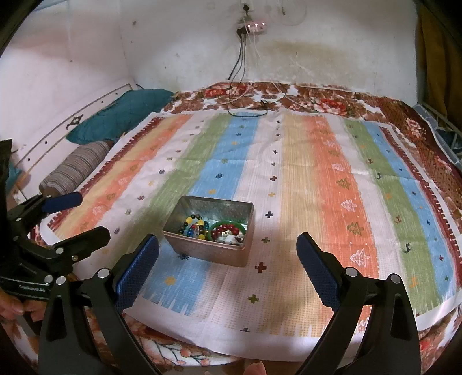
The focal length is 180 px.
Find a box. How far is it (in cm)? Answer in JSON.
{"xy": [238, 211], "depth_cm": 32.7}
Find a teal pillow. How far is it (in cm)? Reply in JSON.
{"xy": [122, 115], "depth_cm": 77.9}
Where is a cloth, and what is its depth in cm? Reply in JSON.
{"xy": [339, 173], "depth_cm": 41.4}
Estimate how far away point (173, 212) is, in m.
0.316
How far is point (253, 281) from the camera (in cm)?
25.3
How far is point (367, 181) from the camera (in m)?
0.381
